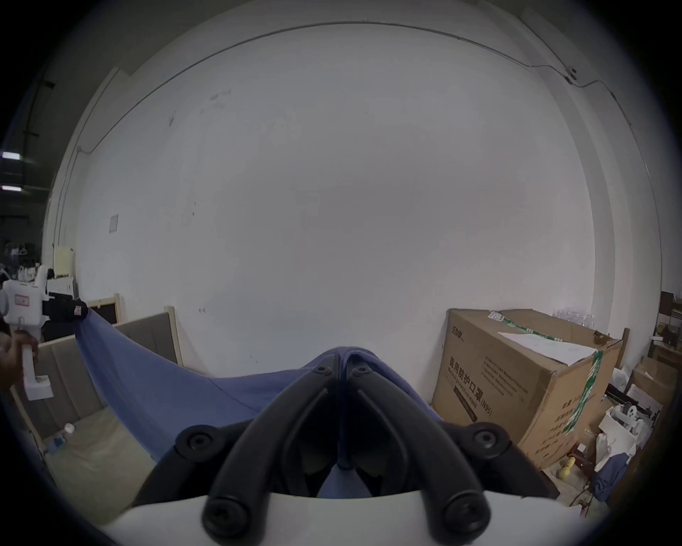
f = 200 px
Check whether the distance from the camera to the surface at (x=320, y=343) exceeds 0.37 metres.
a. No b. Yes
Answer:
b.
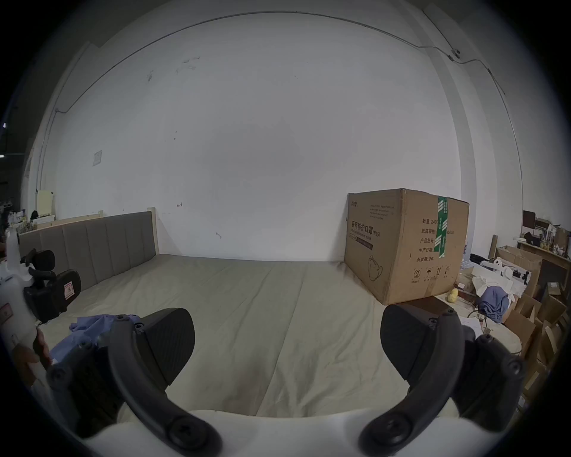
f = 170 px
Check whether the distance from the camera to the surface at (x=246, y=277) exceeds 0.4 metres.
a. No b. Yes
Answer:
b.
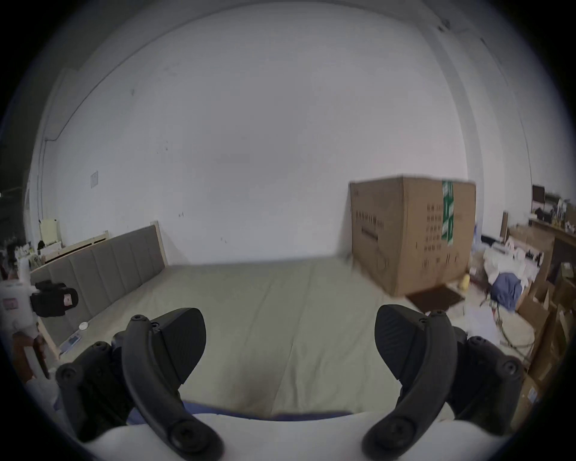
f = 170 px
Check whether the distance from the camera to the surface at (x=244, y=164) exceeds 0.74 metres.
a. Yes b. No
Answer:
a.
